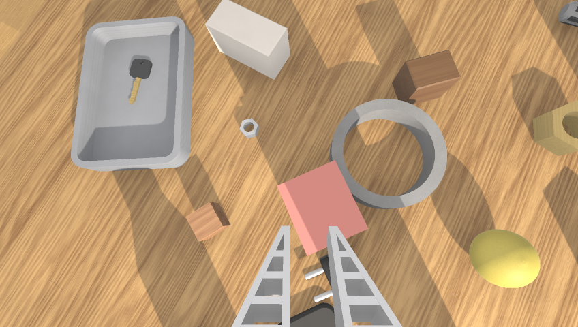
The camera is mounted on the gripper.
Question: Sideways adjustment for the block near [426, 78]? (in inches) Format: JSON Count right as positive.
Answer: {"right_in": 4.1}

Question: Sideways adjustment for the cube near [208, 221]? (in inches) Format: JSON Count right as positive.
Answer: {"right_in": -3.1}

Question: Sideways adjustment for the block near [249, 38]? (in inches) Format: JSON Count right as positive.
Answer: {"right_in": -1.7}

Question: Sideways adjustment for the tray near [153, 105]? (in inches) Format: JSON Count right as positive.
Answer: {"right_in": -5.9}

Question: Sideways adjustment for the roll of tape near [422, 135]? (in inches) Format: JSON Use signs: + is right.
Answer: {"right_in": 4.3}

Question: Sideways adjustment for point [215, 153]? (in inches) Format: JSON Use signs: + is right.
Answer: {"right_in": -3.2}

Question: find the forward offset of the ball near [504, 258] from the fingertips along the gripper's pointing direction
(in inches) Format: JSON
Answer: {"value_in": 1.0}

Question: How far does the nut near [245, 125] sit to either side of the jaws? (in inches) Format: JSON Positive means right.
Answer: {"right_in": -2.0}

